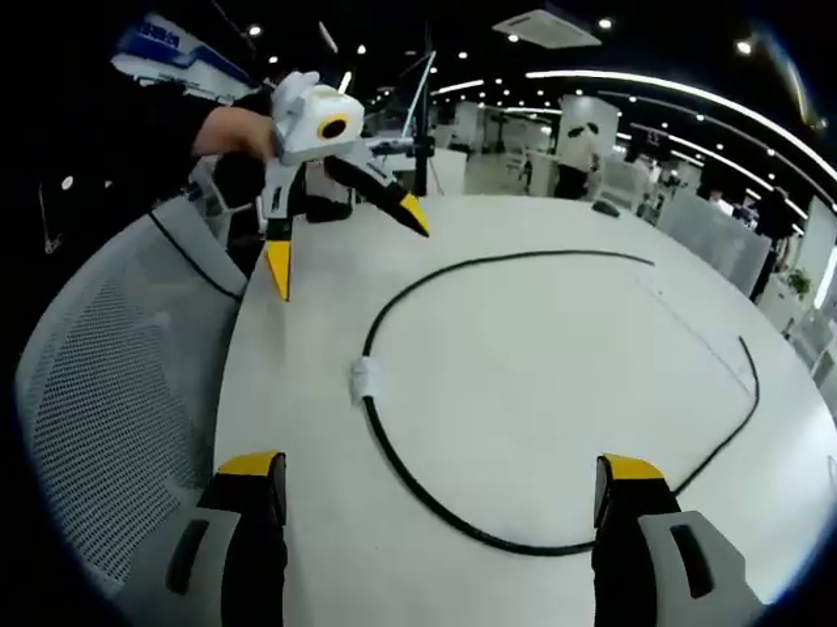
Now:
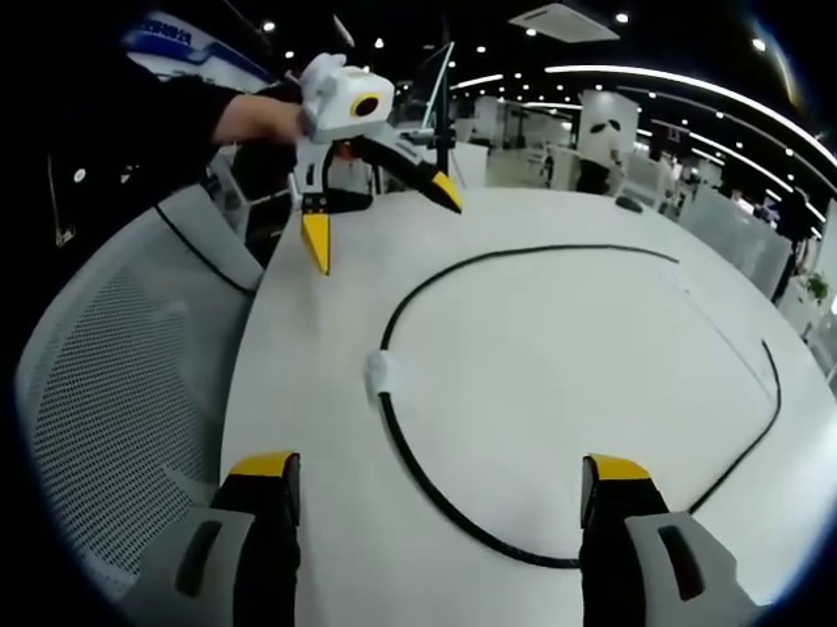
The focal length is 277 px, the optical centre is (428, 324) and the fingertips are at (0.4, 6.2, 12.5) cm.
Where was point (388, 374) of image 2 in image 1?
[371, 379]
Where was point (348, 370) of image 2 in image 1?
[331, 377]
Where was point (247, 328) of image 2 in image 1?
[235, 335]
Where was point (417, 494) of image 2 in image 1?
[404, 492]
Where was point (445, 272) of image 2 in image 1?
[423, 281]
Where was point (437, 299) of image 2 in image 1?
[416, 307]
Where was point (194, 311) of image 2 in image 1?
[184, 317]
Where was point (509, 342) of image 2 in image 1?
[484, 347]
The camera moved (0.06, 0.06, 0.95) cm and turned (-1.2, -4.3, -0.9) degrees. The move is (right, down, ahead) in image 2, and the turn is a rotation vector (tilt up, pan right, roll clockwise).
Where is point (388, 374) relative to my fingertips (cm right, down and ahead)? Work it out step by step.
Match in image 1: (371, 379)
Lens distortion: small
Corrected for the turn = (371, 379) rotated by (1.2, 4.3, 0.9) degrees = (392, 372)
Shift in x = 392 - 388 = 4 px, too small to triangulate
Depth ~ 19.0 cm
Right of the camera = (x - centre x) * depth / focal length = (388 - 428) * 19.0 / 277 = -2.7 cm
Down from the camera = (y - centre y) * depth / focal length = (374 - 324) * 19.0 / 277 = 3.4 cm
Offset = (right, down, depth) - fingertips = (-2.7, 3.4, 19.0) - (0.4, 6.2, 12.5) = (-3.1, -2.8, 6.5) cm
Between the fingers? no
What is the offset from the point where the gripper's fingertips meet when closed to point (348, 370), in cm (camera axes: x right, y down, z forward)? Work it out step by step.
Match in image 1: (331, 377)
Lens distortion: small
Corrected for the turn = (331, 377) rotated by (1.2, 4.3, 0.9) degrees = (353, 369)
Shift in x = 353 - 348 = 5 px, too small to triangulate
Depth ~ 20.2 cm
Right of the camera ~ -6.1 cm
Down from the camera ~ 3.5 cm
Offset = (right, down, depth) - fingertips = (-6.1, 3.5, 20.2) - (0.4, 6.2, 12.5) = (-6.5, -2.7, 7.7) cm
Between the fingers? no
